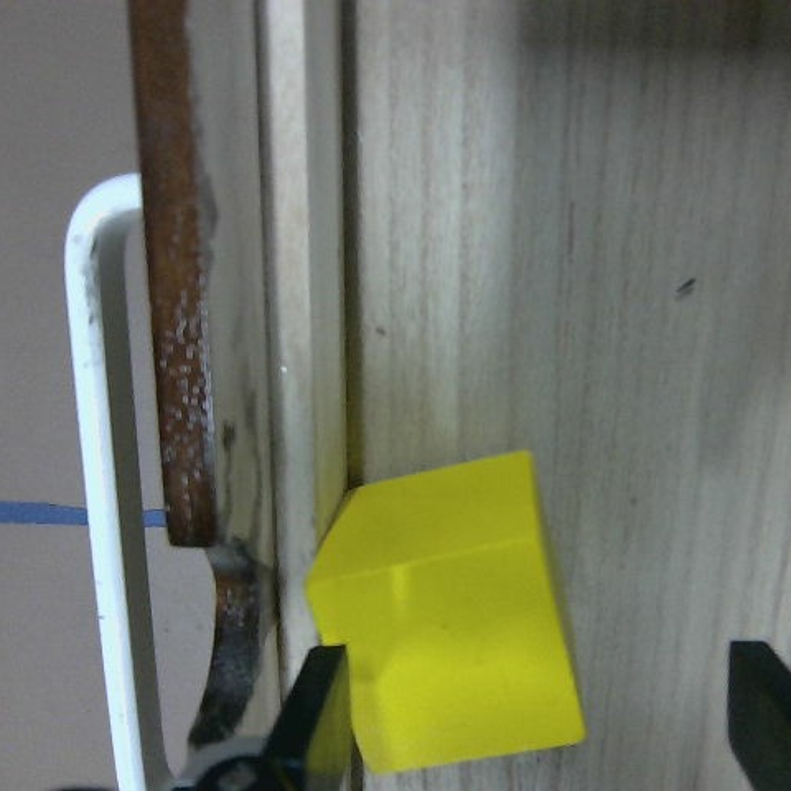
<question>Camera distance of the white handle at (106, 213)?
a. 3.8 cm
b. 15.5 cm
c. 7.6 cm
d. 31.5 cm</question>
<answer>b</answer>
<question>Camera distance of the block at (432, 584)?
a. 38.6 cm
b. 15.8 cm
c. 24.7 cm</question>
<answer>b</answer>
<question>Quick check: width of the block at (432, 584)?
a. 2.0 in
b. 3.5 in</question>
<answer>a</answer>
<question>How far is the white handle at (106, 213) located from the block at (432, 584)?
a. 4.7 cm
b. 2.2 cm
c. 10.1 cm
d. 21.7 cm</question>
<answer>c</answer>
